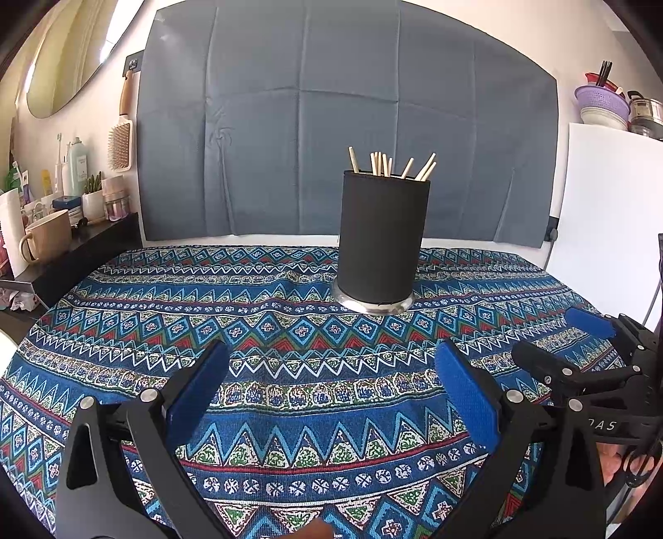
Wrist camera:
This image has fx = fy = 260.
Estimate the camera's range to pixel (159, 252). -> 0.430 meters
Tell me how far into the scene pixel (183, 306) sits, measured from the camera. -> 0.289 meters
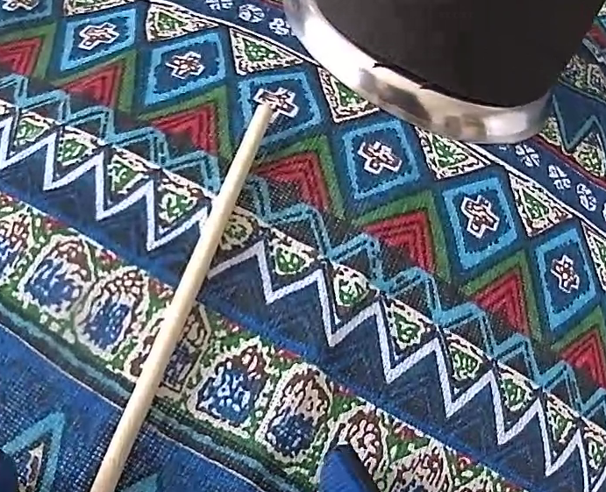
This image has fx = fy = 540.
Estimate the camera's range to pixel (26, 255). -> 0.131 meters
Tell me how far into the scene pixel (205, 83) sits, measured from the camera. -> 0.175 meters
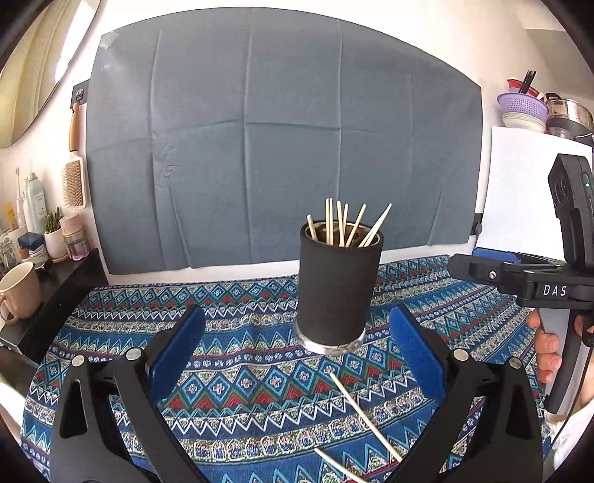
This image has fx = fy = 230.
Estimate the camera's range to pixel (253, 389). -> 0.230 meters
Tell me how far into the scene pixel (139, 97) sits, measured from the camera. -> 0.318 meters
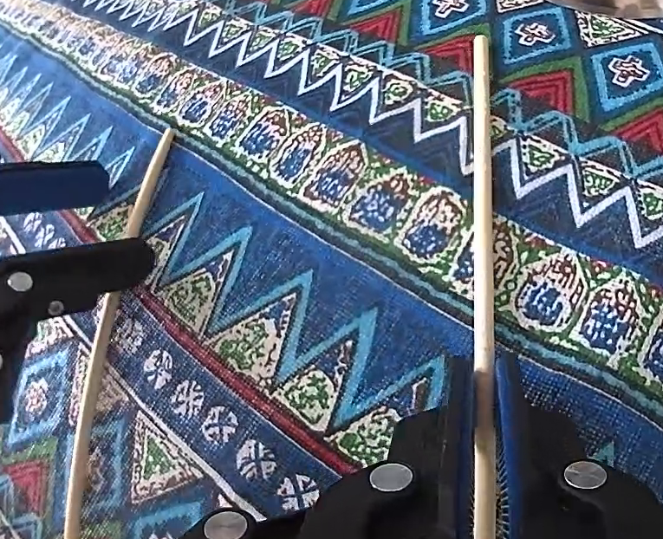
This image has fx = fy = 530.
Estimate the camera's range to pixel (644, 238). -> 0.128 meters
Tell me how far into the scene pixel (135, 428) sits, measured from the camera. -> 0.151 meters
